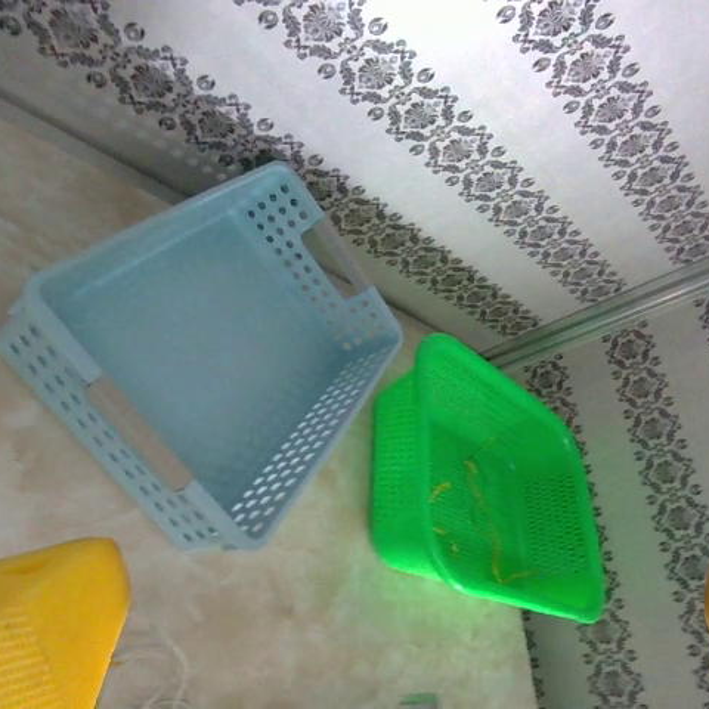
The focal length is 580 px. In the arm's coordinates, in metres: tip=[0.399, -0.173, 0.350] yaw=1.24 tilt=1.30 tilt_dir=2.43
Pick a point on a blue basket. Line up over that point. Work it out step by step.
Blue basket: pixel (195, 347)
Where the gripper would land: left of the image
Error right in the image ≈ 0.112 m
Error up in the image ≈ 0.269 m
Image right, in the arm's axes = (cos(yaw), sin(yaw)) = (cos(1.24), sin(1.24)) = (0.325, 0.946)
Image up, in the arm's axes = (-sin(yaw), cos(yaw)) = (-0.946, 0.325)
Move = error right × image right + error up × image up = 0.112 × (0.325, 0.946) + 0.269 × (-0.946, 0.325) = (-0.218, 0.193) m
Goal = tip + move = (0.399, -0.173) + (-0.218, 0.193) = (0.181, 0.020) m
Length of the move = √((-0.218)² + 0.193²) = 0.291 m
Already lined up (within 0.02 m)? 0.291 ≥ 0.02, so no
